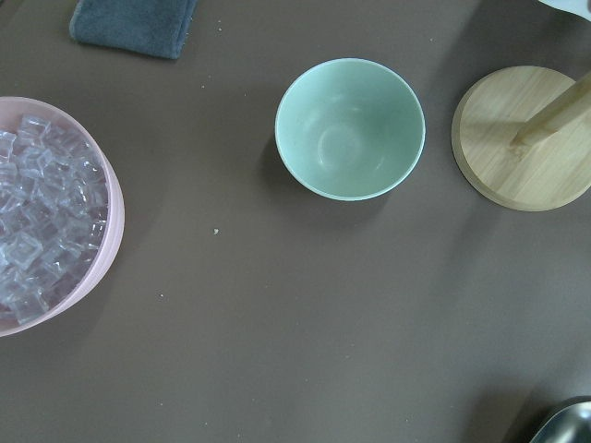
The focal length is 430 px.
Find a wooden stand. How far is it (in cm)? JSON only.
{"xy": [522, 122], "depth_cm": 42.4}
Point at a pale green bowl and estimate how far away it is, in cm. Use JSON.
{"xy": [349, 124], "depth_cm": 42.9}
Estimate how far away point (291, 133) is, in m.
0.404
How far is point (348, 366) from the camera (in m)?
0.404
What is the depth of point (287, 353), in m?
0.408
